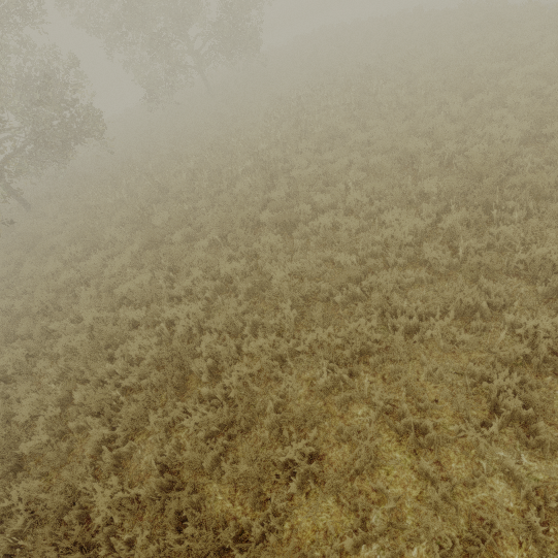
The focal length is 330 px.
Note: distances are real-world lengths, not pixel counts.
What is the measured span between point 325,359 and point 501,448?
2.44 meters

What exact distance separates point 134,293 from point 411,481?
21.6 feet

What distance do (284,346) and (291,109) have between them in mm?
11878

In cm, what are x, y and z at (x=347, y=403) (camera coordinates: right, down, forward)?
(97, 179, 468)

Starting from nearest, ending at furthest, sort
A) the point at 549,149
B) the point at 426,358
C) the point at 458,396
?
1. the point at 458,396
2. the point at 426,358
3. the point at 549,149

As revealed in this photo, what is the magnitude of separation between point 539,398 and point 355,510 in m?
2.46

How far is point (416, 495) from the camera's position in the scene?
3.67 metres

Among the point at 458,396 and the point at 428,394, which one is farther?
the point at 428,394

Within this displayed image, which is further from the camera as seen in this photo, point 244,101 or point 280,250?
point 244,101

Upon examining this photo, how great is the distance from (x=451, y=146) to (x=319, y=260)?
454 centimetres

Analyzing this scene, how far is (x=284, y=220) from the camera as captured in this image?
8.50 meters

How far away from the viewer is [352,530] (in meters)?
3.30

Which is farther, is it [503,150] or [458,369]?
[503,150]

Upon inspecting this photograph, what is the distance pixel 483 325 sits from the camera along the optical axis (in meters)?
4.79

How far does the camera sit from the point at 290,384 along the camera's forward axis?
4.70 metres

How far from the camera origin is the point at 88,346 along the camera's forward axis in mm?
6713

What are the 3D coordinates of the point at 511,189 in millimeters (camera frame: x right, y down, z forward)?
(4424, -1704, 6409)

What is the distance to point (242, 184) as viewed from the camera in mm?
10154

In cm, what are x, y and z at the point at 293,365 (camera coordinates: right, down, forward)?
(23, 142, 534)

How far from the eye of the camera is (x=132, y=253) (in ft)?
33.1

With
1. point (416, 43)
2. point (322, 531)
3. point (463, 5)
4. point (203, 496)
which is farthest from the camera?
point (463, 5)

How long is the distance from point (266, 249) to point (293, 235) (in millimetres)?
793

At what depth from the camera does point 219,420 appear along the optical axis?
4.88m
